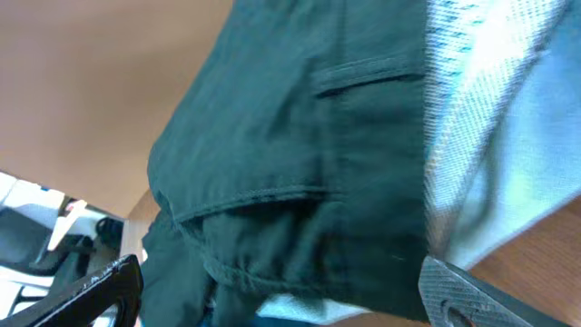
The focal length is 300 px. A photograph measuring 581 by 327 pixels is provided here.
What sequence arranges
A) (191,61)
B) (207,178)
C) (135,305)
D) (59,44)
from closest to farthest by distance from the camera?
(135,305) < (207,178) < (59,44) < (191,61)

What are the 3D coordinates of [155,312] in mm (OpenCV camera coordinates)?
(-114, 130, 253)

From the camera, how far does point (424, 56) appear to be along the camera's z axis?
11.7 centimetres

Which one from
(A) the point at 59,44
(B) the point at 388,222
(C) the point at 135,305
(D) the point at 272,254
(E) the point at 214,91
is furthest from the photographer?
(A) the point at 59,44

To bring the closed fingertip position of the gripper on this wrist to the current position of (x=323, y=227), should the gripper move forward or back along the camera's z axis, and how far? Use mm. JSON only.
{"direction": "forward", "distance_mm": 37}

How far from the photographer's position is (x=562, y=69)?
0.502 feet

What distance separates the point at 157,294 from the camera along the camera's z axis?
26.2 cm

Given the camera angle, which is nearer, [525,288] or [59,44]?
[525,288]

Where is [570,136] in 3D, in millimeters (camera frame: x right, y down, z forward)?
(141, -13, 145)

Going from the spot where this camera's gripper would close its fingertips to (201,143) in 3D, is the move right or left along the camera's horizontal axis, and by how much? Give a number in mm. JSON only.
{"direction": "left", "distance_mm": 62}

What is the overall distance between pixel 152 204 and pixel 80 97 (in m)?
0.229

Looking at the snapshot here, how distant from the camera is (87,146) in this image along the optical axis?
55.1 cm

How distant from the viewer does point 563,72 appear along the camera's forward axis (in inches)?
6.01

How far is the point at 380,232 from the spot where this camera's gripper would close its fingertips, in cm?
4.8

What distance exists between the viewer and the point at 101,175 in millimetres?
593

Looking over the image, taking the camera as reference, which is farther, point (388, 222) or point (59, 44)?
point (59, 44)

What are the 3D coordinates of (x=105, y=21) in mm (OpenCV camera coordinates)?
(-286, -222, 458)

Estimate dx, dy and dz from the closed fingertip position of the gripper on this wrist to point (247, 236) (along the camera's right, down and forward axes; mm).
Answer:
(-21, 4, 62)

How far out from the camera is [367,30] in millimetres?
132

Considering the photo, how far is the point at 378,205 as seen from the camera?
0.401ft

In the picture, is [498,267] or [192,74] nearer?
[498,267]

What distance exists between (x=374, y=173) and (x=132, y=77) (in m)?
0.523

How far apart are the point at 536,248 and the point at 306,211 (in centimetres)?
12.9

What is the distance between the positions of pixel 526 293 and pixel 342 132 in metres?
0.131

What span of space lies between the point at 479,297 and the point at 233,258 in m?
0.122

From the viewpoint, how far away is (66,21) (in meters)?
0.438

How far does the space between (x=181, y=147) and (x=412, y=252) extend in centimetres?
18.6
